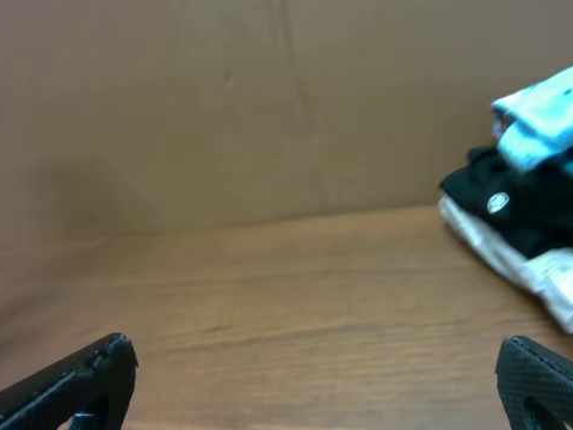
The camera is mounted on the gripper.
Does pixel (373, 207) appear closer to the camera than pixel (54, 241) in this picture? yes
depth from camera for pixel (457, 105) approx. 52.1 cm
Any idea how far pixel (54, 241) is from pixel (457, 105)? approx. 78.1 cm
I'd like the distance from the camera to pixel (469, 166). approx. 45.7 cm
Are the camera and pixel (531, 329) separated by more than 60 cm? no
Please tell me whether pixel (85, 286) or pixel (355, 374) is farther from the camera. pixel (85, 286)
